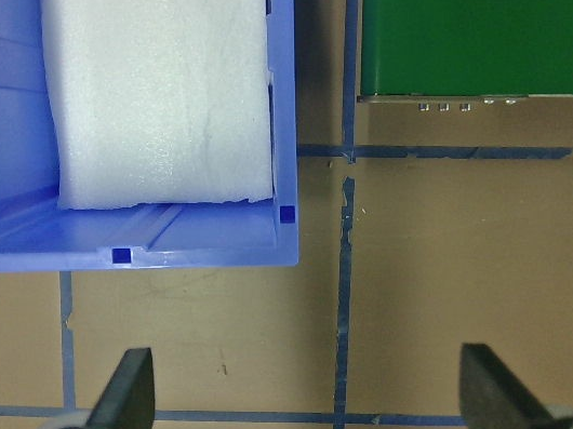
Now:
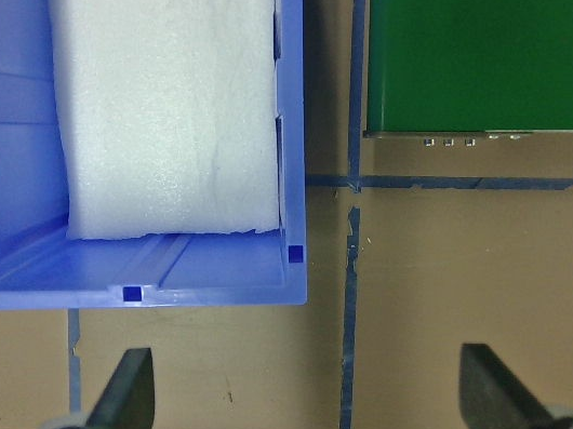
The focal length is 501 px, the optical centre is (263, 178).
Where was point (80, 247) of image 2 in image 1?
[71, 217]
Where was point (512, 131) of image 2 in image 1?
[508, 95]
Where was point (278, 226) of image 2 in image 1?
[271, 195]
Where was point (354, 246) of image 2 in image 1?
[348, 217]
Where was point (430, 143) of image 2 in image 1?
[425, 108]
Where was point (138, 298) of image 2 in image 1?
[128, 260]
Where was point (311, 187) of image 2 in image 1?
[304, 157]
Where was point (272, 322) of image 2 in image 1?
[267, 294]
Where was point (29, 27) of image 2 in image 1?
out of view
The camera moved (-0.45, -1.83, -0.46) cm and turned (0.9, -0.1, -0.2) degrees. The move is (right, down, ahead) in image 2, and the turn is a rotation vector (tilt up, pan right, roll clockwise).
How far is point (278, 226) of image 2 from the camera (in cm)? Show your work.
In image 1: (271, 195)
Lens distortion: small
With the camera's turn undone = (271, 195) rotated by (-0.9, 0.1, 0.2) degrees = (272, 203)
Disparity in y = 203 − 226 = -23 px
Pixels from centre = 203 − 178 = 25 px
Depth = (focal length × move down − pixels from centre × move ahead) ÷ disparity = (501 × (-1.83) − 25 × (-0.46)) ÷ (-23) = (-916.83 − (-11.5)) ÷ (-23) = -905.33 ÷ (-23) = 39.4 cm
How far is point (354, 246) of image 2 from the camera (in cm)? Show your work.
In image 1: (348, 217)
Lens distortion: small
With the camera's turn undone = (348, 217) rotated by (-0.9, 0.1, 0.2) degrees = (349, 225)
Disparity in y = 225 − 246 = -21 px
Pixels from centre = 225 − 178 = 47 px
Depth = (focal length × move down − pixels from centre × move ahead) ÷ disparity = (501 × (-1.83) − 47 × (-0.46)) ÷ (-21) = (-916.83 − (-21.62)) ÷ (-21) = -895.21 ÷ (-21) = 42.6 cm
